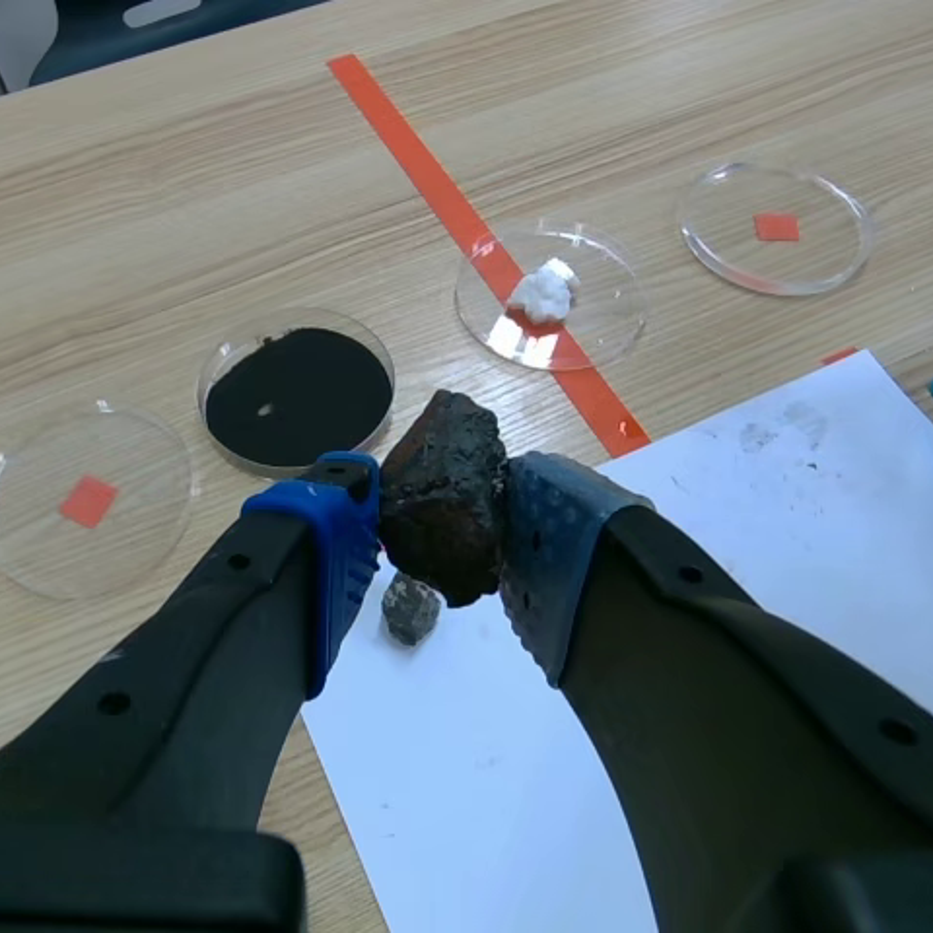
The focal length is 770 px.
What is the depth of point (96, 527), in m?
0.317
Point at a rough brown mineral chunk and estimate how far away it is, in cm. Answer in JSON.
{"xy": [446, 475], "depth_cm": 12.4}
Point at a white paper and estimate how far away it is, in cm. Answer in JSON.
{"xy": [825, 494], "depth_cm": 31.2}
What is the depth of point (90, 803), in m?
0.062
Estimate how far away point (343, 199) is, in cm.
41.1
